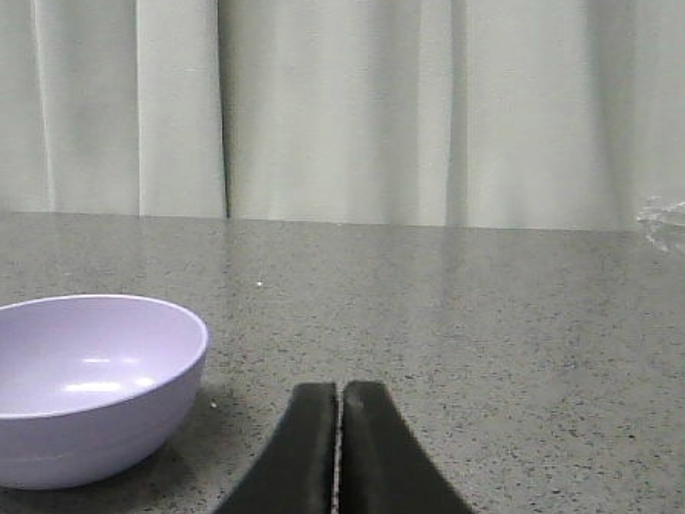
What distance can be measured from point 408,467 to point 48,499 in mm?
297

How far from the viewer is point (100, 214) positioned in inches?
32.55

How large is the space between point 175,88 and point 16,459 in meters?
0.54

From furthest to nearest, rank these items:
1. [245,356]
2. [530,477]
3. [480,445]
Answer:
[245,356] → [480,445] → [530,477]

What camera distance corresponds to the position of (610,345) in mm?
517

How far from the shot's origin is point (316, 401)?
108 mm

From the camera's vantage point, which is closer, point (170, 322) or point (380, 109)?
point (170, 322)

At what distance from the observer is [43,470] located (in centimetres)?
31.3

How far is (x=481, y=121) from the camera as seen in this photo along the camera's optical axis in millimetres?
797

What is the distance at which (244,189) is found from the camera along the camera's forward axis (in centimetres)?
82.5

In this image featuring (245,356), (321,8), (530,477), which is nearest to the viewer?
(530,477)

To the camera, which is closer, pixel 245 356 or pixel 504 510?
pixel 504 510

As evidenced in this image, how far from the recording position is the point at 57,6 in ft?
2.50

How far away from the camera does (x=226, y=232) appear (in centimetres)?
77.1

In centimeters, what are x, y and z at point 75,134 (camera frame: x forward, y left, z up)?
(80.6, 28.0, 12.9)

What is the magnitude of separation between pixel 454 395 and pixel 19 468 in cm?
23.7

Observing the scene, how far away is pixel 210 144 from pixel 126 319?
410 millimetres

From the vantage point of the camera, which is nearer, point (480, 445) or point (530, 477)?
point (530, 477)

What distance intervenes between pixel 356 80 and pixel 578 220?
276 millimetres

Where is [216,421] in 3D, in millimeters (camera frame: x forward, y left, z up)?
(408, 67, -87)

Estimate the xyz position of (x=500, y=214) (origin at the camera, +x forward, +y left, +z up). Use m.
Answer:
(0.817, -0.169, 0.046)

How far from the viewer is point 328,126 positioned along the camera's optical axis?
801 millimetres

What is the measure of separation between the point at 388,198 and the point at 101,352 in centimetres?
45.5
